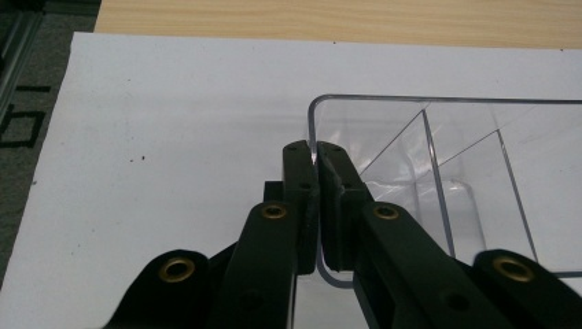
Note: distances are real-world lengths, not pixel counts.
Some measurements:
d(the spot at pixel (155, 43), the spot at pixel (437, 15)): 256 mm
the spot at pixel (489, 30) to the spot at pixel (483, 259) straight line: 307 mm
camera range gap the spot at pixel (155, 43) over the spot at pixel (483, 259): 164 mm
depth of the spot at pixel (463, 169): 205 mm
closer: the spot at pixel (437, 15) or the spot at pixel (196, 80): The spot at pixel (196, 80)
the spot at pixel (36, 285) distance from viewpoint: 163 mm
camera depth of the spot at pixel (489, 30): 284 mm
